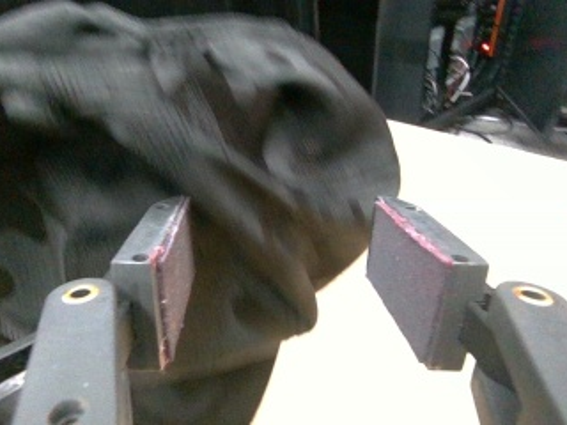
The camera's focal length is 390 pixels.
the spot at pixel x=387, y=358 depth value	29 centimeters
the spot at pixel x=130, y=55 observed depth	12 centimeters
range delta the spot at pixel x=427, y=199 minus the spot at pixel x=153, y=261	37 centimeters
